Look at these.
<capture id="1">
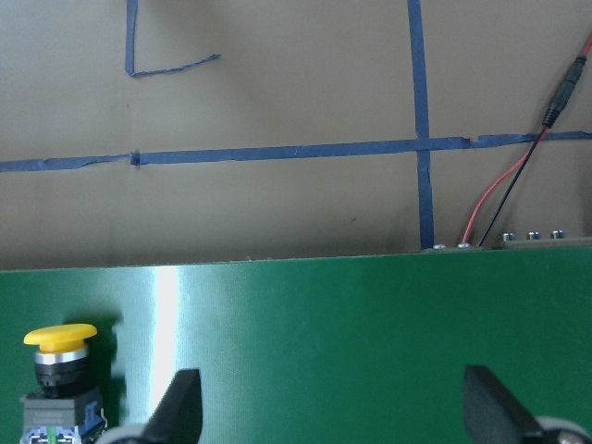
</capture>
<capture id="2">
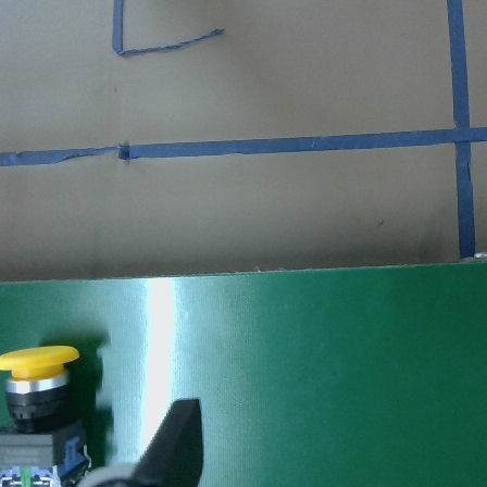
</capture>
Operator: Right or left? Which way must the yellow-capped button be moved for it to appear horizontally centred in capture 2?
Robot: right
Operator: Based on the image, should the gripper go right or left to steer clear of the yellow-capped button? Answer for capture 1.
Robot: right
